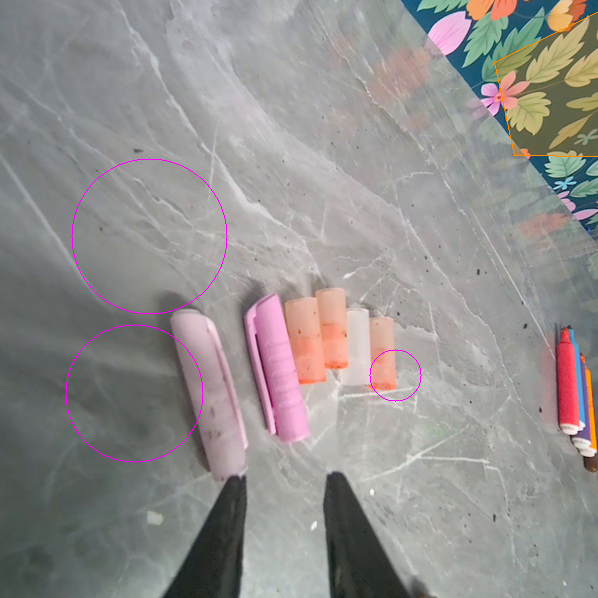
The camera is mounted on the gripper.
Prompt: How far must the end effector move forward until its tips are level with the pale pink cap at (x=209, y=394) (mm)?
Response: Roughly 34 mm.

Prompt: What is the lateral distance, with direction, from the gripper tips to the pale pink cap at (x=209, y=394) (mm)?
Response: Left: 28 mm.

